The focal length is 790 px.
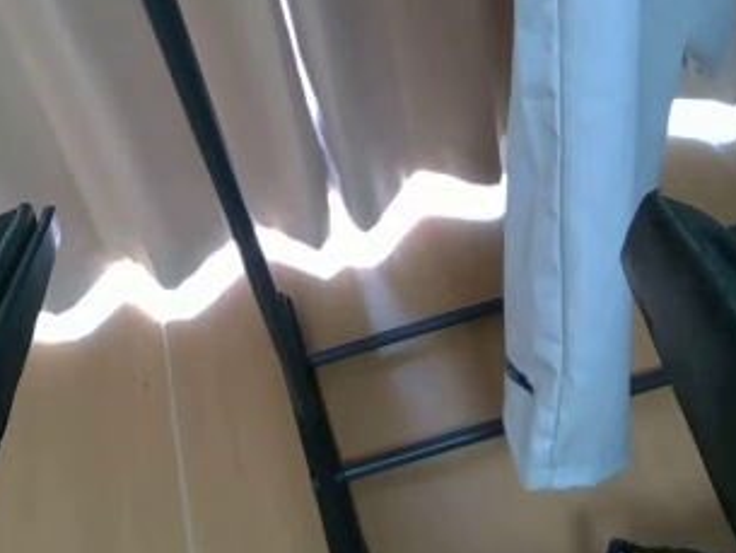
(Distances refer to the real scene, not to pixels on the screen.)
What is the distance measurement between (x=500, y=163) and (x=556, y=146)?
634mm

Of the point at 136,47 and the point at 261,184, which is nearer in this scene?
the point at 136,47

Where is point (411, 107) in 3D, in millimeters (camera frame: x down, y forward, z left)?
(-209, 983, -50)

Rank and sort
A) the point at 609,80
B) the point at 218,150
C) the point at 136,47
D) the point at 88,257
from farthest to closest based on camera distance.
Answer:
1. the point at 88,257
2. the point at 136,47
3. the point at 218,150
4. the point at 609,80

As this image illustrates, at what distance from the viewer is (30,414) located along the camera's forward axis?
1.030 metres

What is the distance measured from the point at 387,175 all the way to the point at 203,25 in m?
0.348

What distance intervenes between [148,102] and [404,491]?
522mm

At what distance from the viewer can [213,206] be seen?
97.9cm

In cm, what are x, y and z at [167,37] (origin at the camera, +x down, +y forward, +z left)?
(-16.7, 53.6, 14.1)

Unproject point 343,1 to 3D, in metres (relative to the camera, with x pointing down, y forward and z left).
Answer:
(-0.297, 0.848, 0.029)

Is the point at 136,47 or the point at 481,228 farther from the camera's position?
the point at 481,228

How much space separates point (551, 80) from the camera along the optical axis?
0.445 meters

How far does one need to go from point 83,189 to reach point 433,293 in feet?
1.527

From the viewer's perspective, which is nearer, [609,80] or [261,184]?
[609,80]

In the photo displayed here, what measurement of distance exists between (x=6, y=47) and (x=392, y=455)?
61.5 cm

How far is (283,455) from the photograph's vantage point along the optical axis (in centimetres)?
94.8

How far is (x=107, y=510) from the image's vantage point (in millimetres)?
933

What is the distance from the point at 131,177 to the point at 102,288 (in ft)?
0.655

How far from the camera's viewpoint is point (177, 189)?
0.942 m

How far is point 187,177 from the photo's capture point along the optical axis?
36.63 inches

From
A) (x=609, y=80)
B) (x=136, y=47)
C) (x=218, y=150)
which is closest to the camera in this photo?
(x=609, y=80)

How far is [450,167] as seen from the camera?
3.542ft

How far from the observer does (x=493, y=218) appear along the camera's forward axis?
1.126 metres
